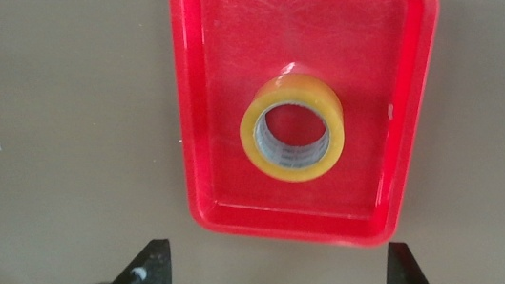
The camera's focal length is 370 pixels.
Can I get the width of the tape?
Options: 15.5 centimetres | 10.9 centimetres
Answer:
10.9 centimetres
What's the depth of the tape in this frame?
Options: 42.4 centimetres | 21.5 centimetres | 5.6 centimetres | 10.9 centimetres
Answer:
42.4 centimetres
